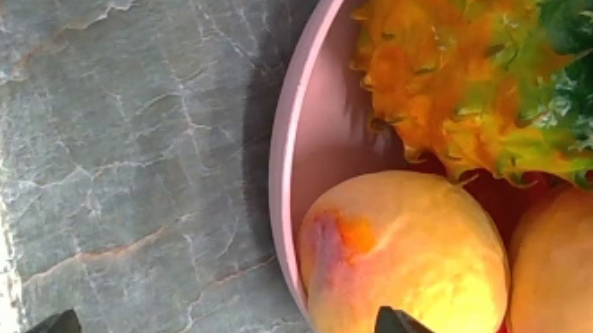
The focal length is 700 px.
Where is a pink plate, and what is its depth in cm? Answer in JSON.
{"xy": [325, 144], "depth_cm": 27.9}
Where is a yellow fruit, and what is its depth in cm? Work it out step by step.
Position in the image: (396, 239)
Edges: (303, 286), (504, 250)
Size in the image = √((504 − 303)² + (286 − 250)²) = 204 px
Physical size ≈ 6.9 cm
Depth = focal length × physical size / size in the image = 700 × 6.9 / 204 = 23.7 cm
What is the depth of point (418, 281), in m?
0.222
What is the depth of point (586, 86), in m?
0.192
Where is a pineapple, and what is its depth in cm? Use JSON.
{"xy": [559, 31], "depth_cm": 18.9}
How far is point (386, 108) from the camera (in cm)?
24.8
